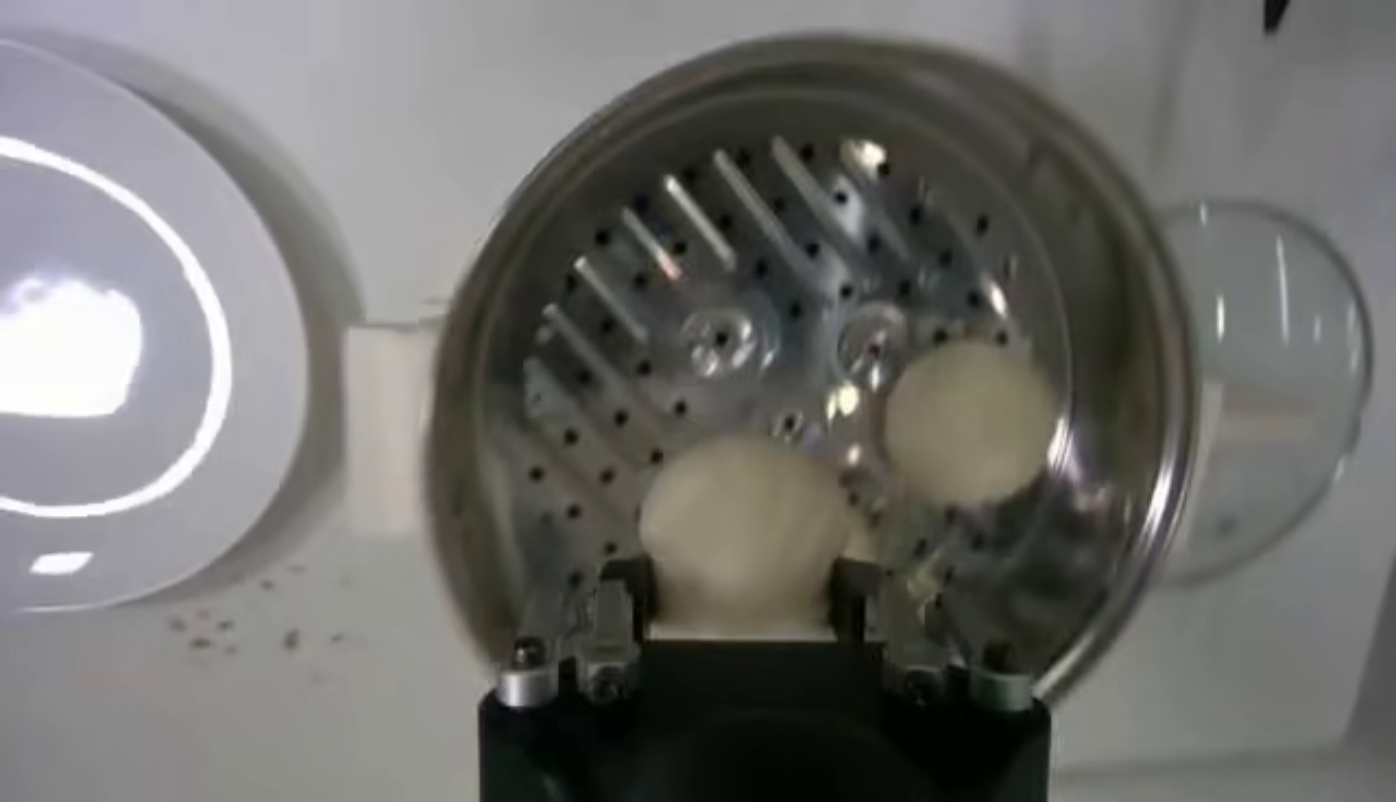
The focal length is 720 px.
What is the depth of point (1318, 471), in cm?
55.8
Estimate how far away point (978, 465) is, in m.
0.30
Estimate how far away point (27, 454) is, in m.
0.43
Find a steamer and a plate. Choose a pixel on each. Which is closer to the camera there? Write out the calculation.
Steamer: pixel (808, 349), depth ≈ 32.8 cm
Plate: pixel (110, 360), depth ≈ 42.0 cm
Comparison: 32.8 < 42.0
Closer to the camera: steamer
